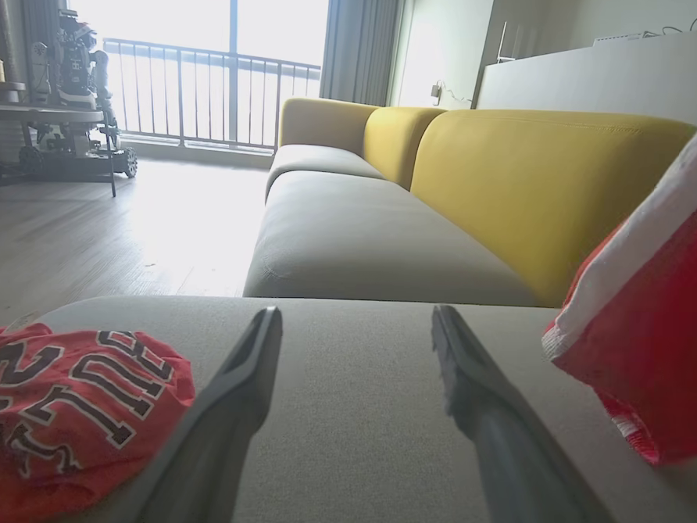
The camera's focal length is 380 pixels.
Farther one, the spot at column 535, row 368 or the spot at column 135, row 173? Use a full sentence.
Looking at the spot at column 535, row 368 and the spot at column 135, row 173, the one further back is the spot at column 135, row 173.
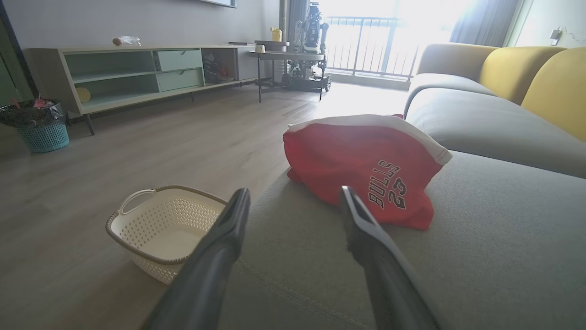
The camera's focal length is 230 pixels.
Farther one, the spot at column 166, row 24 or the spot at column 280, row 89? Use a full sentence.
Looking at the spot at column 166, row 24 and the spot at column 280, row 89, the one further back is the spot at column 280, row 89.
